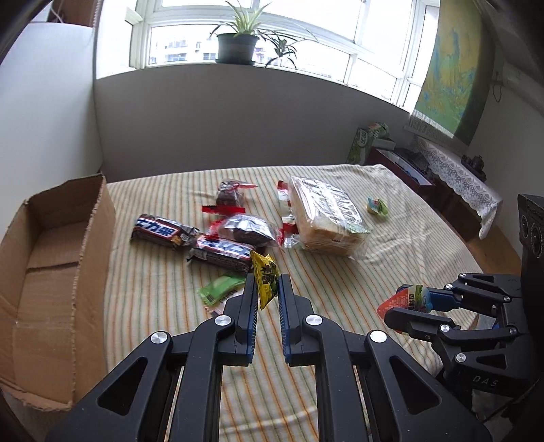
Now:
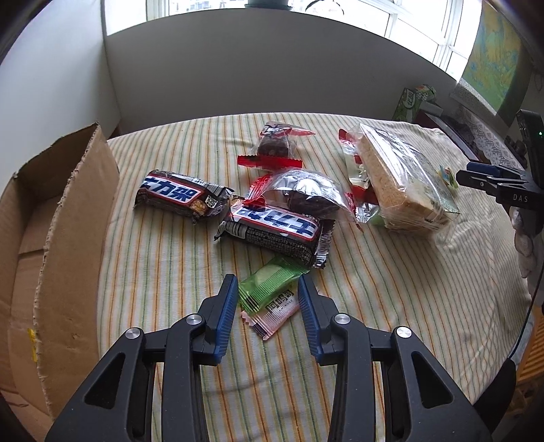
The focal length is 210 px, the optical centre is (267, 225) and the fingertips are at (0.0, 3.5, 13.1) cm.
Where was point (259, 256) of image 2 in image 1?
[216, 271]
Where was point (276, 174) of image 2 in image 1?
[227, 218]
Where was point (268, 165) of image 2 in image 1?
[223, 212]
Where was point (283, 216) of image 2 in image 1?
[230, 244]
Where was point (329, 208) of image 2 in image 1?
[261, 239]
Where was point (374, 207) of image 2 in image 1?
[298, 236]
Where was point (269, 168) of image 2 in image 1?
[223, 214]
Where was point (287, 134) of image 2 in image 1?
[236, 189]
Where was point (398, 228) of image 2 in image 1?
[313, 249]
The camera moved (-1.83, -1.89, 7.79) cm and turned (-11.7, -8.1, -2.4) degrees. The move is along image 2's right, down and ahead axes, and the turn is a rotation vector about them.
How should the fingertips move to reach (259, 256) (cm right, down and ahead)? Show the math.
Match in image 1: (216, 271)
Lens distortion: too large to triangulate
Depth by eye ≈ 14.2 cm
Right of the camera = (x - centre x) × depth / focal length = (259 - 267) × 14.2 / 210 = -0.5 cm
Down from the camera = (y - centre y) × depth / focal length = (256 - 225) × 14.2 / 210 = 2.1 cm
From the fingertips = (right, down, depth) - fingertips = (-0.5, 2.1, 14.2) - (0.0, 3.5, 13.1) = (-0.5, -1.4, 1.1) cm
Between the fingers? maybe
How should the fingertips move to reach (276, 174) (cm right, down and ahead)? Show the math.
Match in image 1: (227, 218)
Lens distortion: too large to triangulate
Depth by eye ≈ 15.9 cm
Right of the camera = (x - centre x) × depth / focal length = (276 - 267) × 15.9 / 210 = 0.7 cm
Down from the camera = (y - centre y) × depth / focal length = (174 - 225) × 15.9 / 210 = -3.9 cm
From the fingertips = (right, down, depth) - fingertips = (0.7, -3.9, 15.9) - (0.0, 3.5, 13.1) = (0.7, -7.4, 2.8) cm
Between the fingers? no
